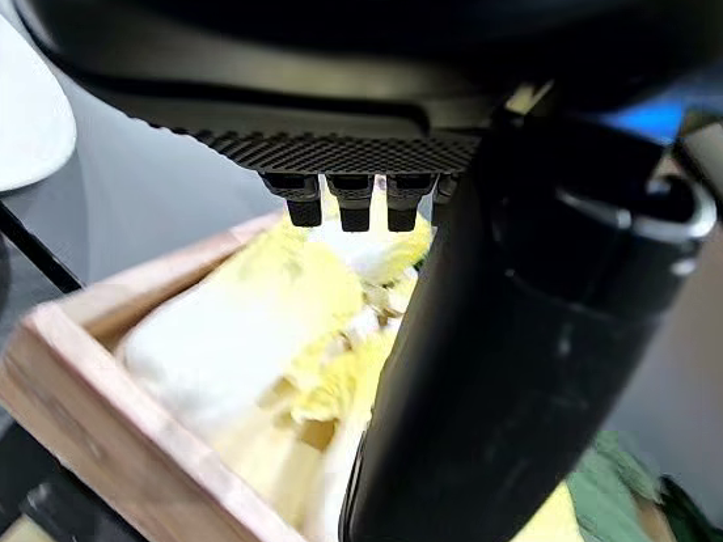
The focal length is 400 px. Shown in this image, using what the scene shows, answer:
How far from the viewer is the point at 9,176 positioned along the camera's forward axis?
0.57m

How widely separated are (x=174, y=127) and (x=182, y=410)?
0.16 m

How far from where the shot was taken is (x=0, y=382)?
188 mm

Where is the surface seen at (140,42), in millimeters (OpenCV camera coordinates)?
(-25, -26, 48)

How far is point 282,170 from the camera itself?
0.09 metres

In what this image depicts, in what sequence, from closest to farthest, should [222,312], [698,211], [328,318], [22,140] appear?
[698,211], [222,312], [328,318], [22,140]

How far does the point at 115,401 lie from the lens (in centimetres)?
17.3

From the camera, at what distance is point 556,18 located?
0.133 feet

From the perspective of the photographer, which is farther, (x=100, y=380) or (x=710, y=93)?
(x=100, y=380)

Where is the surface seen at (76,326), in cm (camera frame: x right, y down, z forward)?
(-12.3, 2.4, 18.0)

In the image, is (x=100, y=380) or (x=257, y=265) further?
(x=257, y=265)

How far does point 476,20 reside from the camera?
0.04 metres

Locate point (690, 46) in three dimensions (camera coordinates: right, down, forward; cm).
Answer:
(3.5, -2.4, 4.0)

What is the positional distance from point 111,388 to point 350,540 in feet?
0.47

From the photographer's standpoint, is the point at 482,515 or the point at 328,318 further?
the point at 328,318

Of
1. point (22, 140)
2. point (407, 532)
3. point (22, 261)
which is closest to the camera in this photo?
point (407, 532)

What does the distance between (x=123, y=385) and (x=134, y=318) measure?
0.153 feet

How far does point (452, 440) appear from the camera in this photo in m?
0.05

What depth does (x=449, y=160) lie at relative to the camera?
7.4cm

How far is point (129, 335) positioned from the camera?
0.21m

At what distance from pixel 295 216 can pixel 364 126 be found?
10.3cm

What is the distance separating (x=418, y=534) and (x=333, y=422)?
214 mm
